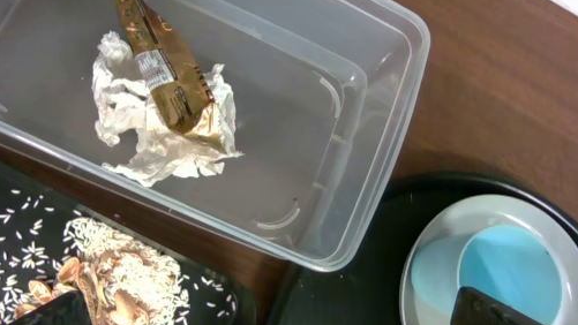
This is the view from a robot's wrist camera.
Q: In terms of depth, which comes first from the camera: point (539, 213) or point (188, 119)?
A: Looks like point (188, 119).
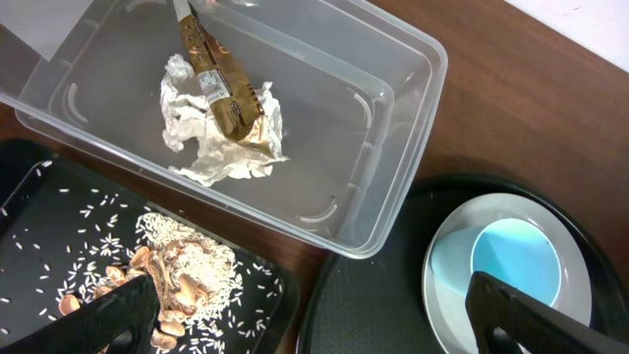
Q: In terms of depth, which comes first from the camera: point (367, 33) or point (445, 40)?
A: Looks like point (367, 33).
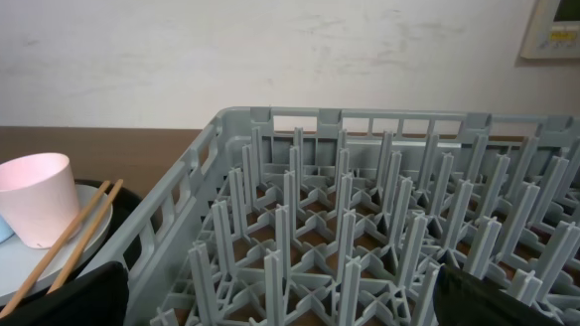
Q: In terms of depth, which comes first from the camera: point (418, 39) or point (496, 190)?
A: Looks like point (496, 190).
